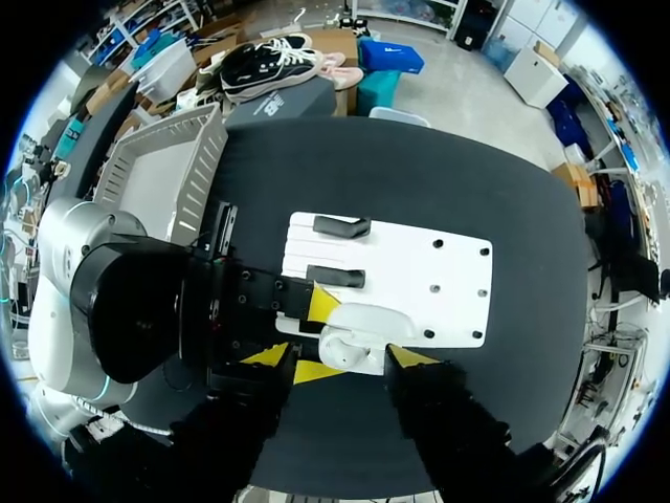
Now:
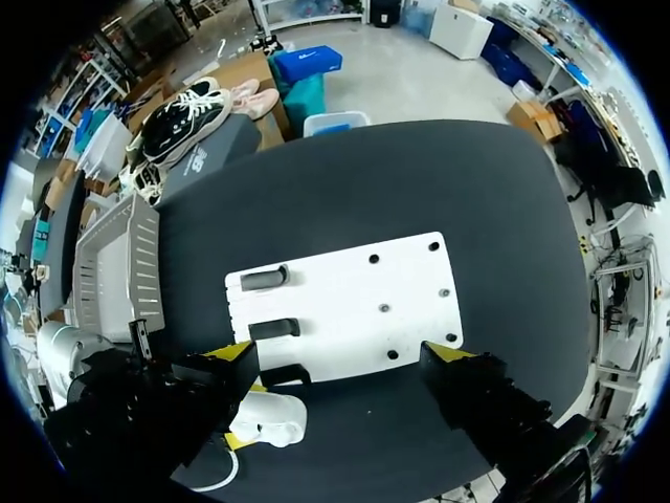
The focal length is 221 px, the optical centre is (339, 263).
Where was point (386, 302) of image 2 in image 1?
[439, 284]
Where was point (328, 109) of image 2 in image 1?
[394, 106]
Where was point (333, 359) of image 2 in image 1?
[375, 323]
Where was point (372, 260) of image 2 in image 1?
[436, 244]
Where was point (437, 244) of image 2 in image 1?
[487, 251]
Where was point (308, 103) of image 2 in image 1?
[380, 94]
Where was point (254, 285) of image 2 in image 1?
[326, 230]
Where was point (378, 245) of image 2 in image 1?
[442, 234]
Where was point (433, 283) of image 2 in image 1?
[476, 282]
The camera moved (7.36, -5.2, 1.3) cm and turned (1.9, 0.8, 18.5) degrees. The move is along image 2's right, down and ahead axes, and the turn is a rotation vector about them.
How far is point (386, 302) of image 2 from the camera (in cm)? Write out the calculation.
Match in image 1: (439, 284)
Lens distortion: too large to triangulate
Depth by eye ~ 26.2 cm
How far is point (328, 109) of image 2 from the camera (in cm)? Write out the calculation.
Match in image 1: (394, 106)
Lens distortion: too large to triangulate
Depth by eye ~ 119.0 cm
